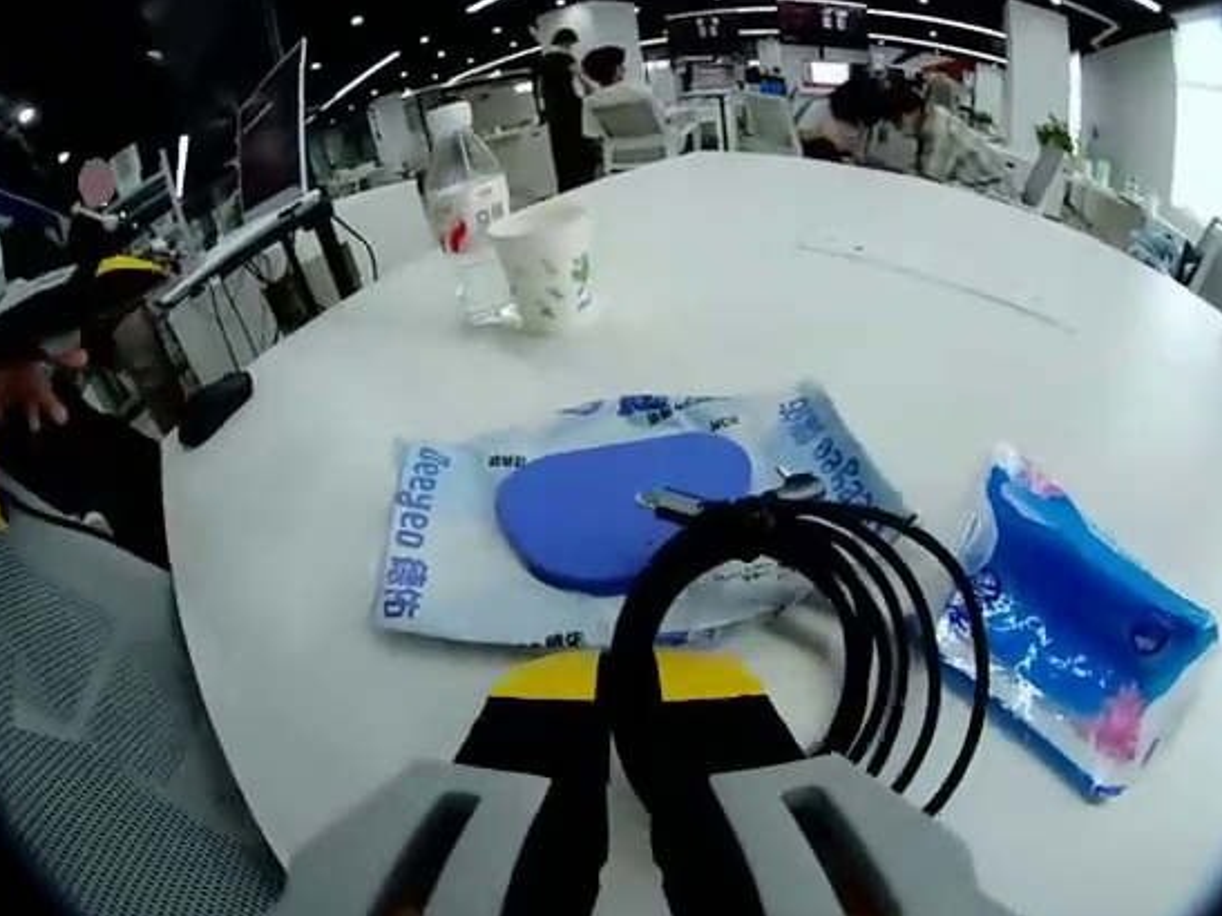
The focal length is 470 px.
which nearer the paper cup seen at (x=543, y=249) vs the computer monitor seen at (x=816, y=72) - the paper cup
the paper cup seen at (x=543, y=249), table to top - 8.0 centimeters
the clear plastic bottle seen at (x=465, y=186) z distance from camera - 29.1 centimeters
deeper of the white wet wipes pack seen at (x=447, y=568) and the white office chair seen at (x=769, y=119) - the white office chair
